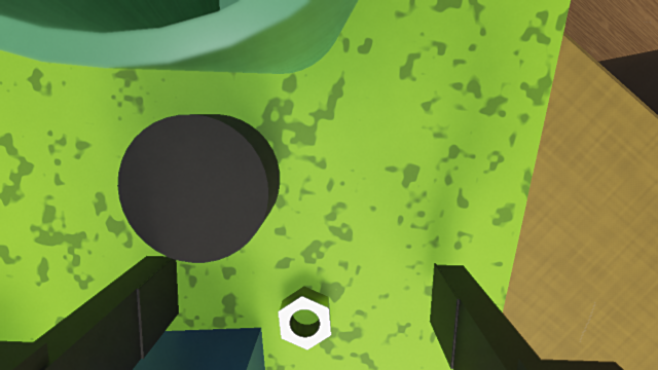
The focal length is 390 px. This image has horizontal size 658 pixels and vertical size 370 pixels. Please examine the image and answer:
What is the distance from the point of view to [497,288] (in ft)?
0.526

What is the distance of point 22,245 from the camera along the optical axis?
0.161m

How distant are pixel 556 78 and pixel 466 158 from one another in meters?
0.043

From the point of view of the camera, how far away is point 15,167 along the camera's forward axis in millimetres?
156

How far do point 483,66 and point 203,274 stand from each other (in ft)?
0.447

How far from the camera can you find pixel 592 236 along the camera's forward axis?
15.6 centimetres

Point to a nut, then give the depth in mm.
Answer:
(303, 330), 160 mm

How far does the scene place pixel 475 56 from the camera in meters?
0.144

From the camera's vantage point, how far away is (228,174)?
12.6 centimetres

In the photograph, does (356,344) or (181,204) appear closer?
(181,204)

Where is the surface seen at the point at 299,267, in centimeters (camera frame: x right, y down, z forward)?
(-1.2, 3.4, 16.1)

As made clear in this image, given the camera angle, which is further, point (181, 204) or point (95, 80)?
point (95, 80)

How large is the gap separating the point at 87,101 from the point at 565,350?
217 mm

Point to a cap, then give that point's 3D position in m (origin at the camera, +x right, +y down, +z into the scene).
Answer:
(197, 185), at (-0.042, 0.000, 0.127)

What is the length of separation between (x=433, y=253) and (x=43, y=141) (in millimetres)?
159

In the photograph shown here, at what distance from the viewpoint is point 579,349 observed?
6.49 inches

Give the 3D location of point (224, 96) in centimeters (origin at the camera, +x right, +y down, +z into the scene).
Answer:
(-3.9, -3.4, 14.9)

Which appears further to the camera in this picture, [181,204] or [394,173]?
[394,173]

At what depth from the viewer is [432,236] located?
15.7 centimetres
